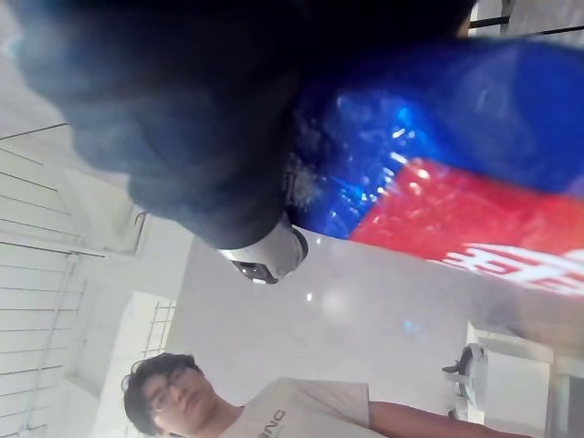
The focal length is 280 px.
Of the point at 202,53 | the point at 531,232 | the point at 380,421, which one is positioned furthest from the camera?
the point at 380,421

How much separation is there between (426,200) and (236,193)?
51mm

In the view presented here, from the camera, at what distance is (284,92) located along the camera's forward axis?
0.060m

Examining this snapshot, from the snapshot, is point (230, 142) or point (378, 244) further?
point (378, 244)

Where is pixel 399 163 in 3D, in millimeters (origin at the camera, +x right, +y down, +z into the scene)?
(30, -17, 71)

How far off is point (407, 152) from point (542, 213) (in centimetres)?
3.3

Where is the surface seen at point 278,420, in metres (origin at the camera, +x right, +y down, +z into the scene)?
(-0.011, 0.442, 0.634)

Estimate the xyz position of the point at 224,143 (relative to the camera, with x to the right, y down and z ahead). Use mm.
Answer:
(-12, -17, 57)

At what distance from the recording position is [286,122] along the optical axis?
0.069 meters

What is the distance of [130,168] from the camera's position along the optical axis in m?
0.060

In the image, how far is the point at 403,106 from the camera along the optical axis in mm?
62

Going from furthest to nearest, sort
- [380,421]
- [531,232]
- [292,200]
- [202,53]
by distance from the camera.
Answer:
[380,421] → [292,200] → [531,232] → [202,53]

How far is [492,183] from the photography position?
0.209 ft

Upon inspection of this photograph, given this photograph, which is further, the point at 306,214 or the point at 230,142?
the point at 306,214

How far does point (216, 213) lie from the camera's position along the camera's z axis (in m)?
0.070

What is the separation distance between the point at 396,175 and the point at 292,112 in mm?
32

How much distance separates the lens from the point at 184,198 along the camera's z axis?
0.065 meters

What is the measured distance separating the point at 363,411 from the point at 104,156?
75.4cm

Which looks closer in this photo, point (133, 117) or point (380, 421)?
point (133, 117)

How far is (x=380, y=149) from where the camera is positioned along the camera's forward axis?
7.1cm

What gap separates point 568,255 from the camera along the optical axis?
68mm

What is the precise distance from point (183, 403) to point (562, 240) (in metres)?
0.797

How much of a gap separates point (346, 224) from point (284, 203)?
0.023m
